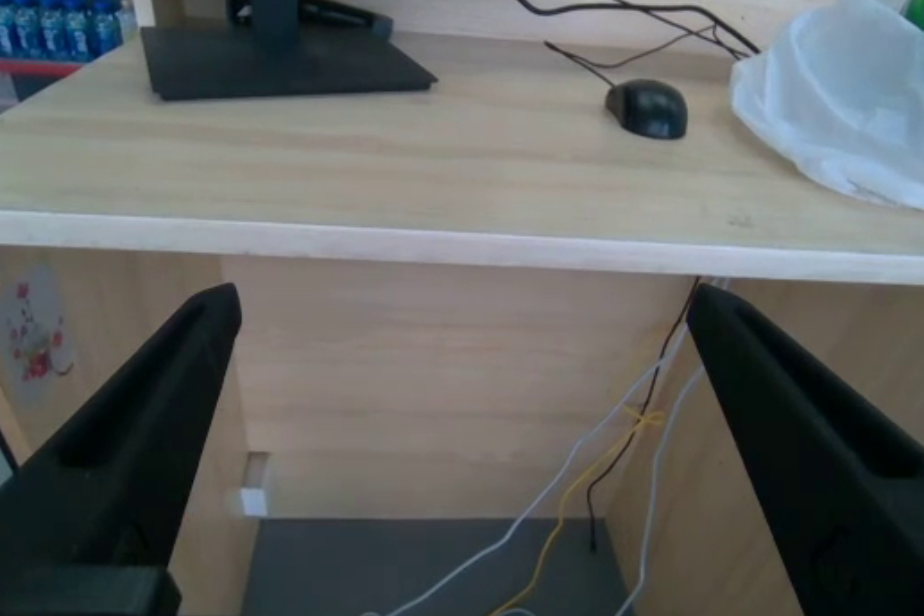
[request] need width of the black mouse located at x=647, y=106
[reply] roughly 6.1cm
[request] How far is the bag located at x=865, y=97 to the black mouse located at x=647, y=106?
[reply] That's roughly 13.8cm.
